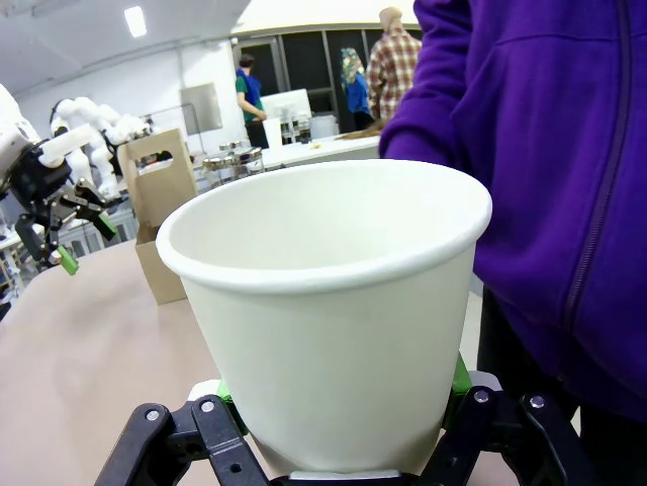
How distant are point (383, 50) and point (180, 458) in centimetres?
244.9

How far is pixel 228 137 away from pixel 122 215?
168.24 inches

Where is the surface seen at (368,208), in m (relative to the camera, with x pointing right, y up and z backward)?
(0.016, 0.016, -0.133)

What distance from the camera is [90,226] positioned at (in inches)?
71.90

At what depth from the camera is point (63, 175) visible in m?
0.387

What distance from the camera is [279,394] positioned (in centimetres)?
7.8

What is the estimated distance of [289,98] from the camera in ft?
15.448

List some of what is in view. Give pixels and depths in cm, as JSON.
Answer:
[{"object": "cup", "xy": [334, 315], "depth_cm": 6.4}]

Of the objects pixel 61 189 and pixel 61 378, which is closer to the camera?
pixel 61 378

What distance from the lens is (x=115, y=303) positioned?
1.645 ft

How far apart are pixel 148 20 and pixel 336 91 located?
11.286 feet

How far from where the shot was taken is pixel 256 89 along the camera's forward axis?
3.928 m

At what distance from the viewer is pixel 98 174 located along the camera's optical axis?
2.426 meters

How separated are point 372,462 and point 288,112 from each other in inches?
198.40

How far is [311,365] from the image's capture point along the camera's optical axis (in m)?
0.070

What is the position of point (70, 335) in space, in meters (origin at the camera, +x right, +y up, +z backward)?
(-0.361, -0.120, -0.429)

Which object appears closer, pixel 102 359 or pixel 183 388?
pixel 183 388

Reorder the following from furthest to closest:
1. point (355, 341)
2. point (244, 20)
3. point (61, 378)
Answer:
point (244, 20) > point (61, 378) > point (355, 341)
